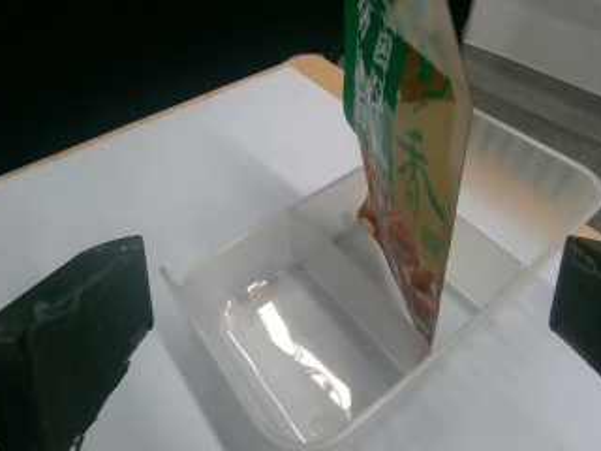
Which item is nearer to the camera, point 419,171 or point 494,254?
point 419,171

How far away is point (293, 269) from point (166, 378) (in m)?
0.12

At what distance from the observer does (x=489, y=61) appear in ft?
5.46

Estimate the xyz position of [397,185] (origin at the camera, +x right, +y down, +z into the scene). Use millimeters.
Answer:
(47, -19, 195)

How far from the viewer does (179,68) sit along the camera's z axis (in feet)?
3.98

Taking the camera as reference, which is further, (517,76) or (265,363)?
(517,76)

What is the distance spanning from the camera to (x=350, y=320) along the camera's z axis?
287mm

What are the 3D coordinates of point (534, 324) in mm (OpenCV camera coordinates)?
(162, 68, 275)

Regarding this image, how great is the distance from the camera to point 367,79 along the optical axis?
0.667 feet

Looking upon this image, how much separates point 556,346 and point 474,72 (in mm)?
1664

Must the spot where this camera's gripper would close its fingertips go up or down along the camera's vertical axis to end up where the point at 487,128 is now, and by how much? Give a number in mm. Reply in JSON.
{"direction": "up", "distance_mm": 74}

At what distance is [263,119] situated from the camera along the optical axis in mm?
450

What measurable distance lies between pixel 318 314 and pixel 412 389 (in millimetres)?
80

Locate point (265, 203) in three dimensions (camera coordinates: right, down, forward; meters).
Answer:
(-0.031, -0.019, 0.370)

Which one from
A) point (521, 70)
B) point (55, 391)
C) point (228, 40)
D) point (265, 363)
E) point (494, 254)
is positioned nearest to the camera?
point (55, 391)

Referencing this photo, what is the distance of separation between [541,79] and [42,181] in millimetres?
1695

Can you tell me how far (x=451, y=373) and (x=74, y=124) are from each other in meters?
1.17

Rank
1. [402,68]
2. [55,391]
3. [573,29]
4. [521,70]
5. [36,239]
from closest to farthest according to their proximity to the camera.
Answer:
[55,391], [402,68], [36,239], [573,29], [521,70]

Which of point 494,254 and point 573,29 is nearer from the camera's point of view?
point 494,254

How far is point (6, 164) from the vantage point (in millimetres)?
1068

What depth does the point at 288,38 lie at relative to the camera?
1.40 meters

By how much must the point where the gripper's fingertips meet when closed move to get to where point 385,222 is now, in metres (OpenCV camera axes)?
(0.037, -0.008, 0.124)

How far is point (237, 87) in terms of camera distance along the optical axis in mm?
496

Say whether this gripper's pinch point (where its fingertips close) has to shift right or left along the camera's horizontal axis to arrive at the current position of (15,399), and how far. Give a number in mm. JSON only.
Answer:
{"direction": "left", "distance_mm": 51}

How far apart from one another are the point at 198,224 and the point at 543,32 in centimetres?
161.1

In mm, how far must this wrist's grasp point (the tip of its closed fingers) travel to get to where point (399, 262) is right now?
123

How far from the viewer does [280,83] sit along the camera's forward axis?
49.6 cm
